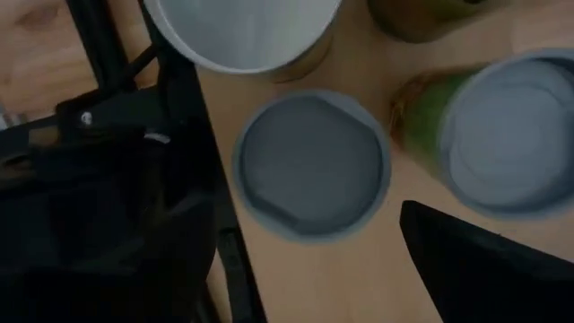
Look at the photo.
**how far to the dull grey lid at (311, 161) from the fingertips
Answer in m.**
0.027

